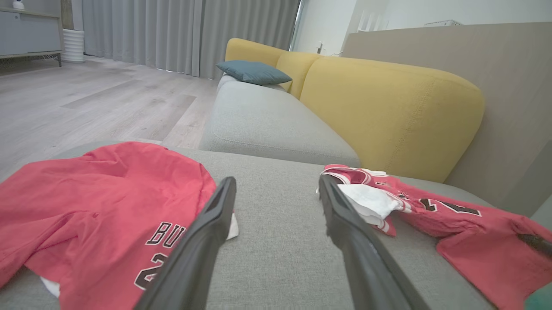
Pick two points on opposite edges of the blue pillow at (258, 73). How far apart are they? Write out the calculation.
True span ≈ 66.0 cm
Edges: (216, 64), (291, 80)
Apparent span = √((291 - 216)² + (80 - 64)²) = 77 px
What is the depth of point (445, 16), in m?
1.152
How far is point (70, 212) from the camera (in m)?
0.194
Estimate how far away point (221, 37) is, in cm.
320.3
